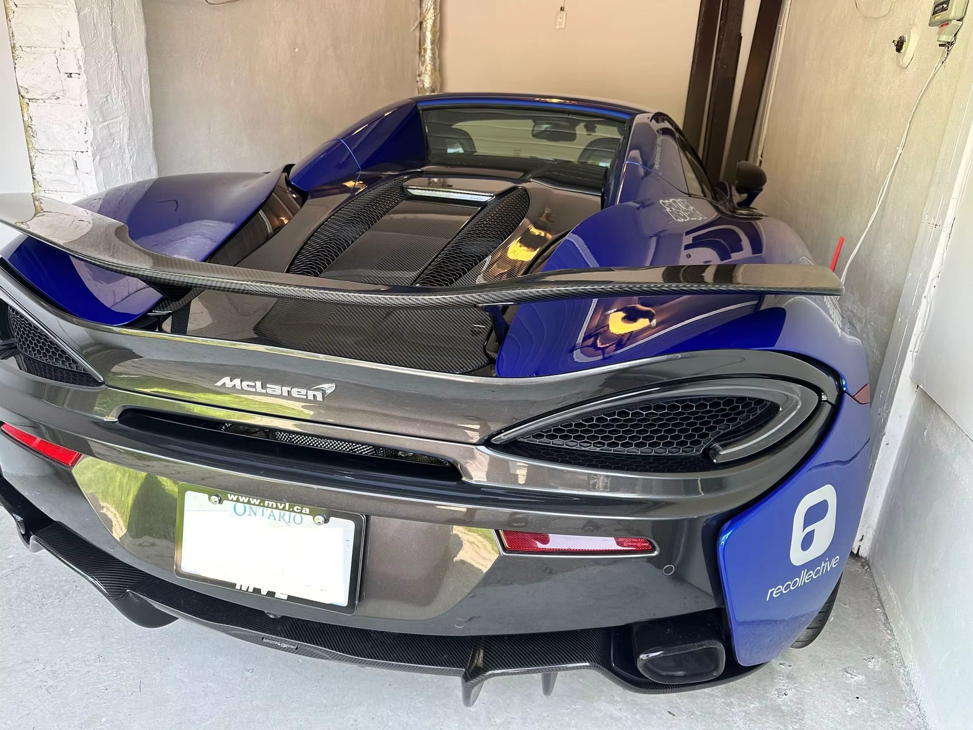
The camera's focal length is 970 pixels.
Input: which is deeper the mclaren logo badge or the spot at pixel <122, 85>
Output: the spot at pixel <122, 85>
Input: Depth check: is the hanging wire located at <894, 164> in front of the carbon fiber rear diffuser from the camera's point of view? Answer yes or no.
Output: no
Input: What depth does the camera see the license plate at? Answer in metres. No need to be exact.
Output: around 1.8m
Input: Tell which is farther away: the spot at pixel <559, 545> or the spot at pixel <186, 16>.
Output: the spot at pixel <186, 16>
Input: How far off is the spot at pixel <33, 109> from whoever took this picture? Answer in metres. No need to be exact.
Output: around 3.4m
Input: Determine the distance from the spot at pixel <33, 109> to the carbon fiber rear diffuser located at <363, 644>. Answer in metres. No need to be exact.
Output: around 2.5m
